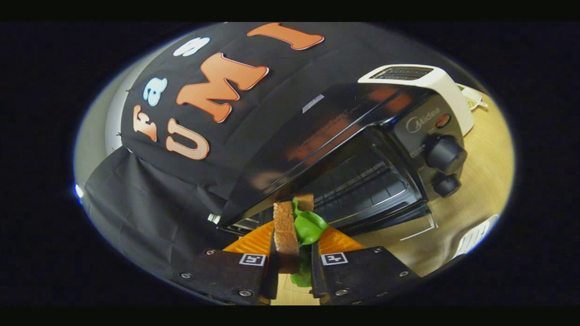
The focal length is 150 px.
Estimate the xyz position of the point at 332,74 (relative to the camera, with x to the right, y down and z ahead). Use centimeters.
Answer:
(15.3, -37.7, 45.5)

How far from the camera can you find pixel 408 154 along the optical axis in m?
0.100

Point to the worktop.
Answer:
(475,182)

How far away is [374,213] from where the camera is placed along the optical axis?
19.6 cm

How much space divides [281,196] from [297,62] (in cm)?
53.9

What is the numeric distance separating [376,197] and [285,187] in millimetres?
166

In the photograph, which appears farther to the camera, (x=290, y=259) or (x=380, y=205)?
(x=380, y=205)

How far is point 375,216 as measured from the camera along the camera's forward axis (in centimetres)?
19.1

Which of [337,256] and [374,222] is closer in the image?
[337,256]

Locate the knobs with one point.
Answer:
(445, 154)

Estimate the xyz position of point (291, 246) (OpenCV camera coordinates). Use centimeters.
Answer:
(0.0, 7.0, 9.6)

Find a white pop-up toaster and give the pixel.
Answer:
[420, 82]

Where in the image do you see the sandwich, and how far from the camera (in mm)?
(290, 233), 103 mm

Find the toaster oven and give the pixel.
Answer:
(364, 154)

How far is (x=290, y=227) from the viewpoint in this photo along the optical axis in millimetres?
108

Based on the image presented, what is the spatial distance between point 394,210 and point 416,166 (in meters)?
0.101

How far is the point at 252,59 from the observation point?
1.363 feet

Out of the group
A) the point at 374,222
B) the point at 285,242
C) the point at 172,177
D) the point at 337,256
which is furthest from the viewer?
the point at 172,177

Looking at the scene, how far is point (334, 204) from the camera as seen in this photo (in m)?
0.269

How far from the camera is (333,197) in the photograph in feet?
0.922

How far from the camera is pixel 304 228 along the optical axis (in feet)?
0.352

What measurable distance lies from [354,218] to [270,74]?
0.566m

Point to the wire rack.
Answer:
[359,182]
